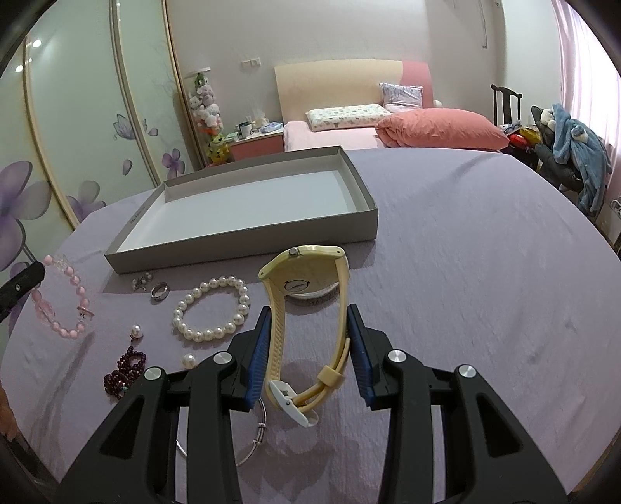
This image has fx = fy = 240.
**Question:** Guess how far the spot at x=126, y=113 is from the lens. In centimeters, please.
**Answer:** 97.5 centimeters

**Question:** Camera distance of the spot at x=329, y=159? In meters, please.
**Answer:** 0.369 meters

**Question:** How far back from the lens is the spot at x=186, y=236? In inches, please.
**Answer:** 11.1 inches

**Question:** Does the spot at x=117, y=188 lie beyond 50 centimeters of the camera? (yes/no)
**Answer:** yes

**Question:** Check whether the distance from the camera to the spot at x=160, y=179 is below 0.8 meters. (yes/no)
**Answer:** no

